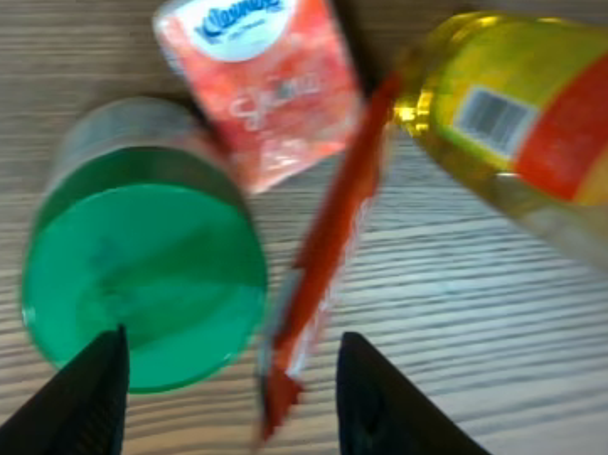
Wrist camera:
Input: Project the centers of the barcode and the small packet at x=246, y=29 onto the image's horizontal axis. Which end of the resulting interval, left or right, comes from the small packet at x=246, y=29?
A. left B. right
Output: A
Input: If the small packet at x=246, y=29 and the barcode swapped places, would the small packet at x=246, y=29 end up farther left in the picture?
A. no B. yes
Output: A
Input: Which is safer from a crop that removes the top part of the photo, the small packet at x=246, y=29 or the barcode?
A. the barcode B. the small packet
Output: A
